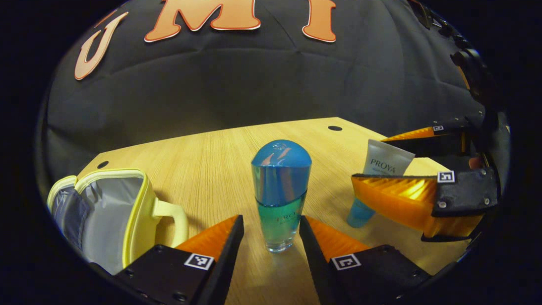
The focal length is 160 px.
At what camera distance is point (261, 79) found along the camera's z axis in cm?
49.9

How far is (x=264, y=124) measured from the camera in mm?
603

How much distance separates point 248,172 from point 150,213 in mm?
224

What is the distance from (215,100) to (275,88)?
0.220 m

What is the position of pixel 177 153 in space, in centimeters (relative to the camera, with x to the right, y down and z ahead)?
(-28.5, 0.4, 42.3)

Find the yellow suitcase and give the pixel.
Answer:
(119,212)

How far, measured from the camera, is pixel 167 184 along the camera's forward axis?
295 millimetres

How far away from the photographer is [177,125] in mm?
491

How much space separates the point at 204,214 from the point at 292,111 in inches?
20.88

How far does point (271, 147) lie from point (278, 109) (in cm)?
52.3

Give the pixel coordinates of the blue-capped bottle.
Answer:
[280, 195]

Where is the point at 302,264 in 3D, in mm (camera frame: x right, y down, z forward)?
(38, 158, 149)

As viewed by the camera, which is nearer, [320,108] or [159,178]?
[159,178]

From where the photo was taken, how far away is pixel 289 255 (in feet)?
0.535

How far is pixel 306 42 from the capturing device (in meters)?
0.461

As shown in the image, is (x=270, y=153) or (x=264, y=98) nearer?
(x=270, y=153)

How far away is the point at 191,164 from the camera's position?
0.371 m

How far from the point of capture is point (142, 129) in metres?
0.445

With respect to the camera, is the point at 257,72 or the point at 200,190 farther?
the point at 257,72
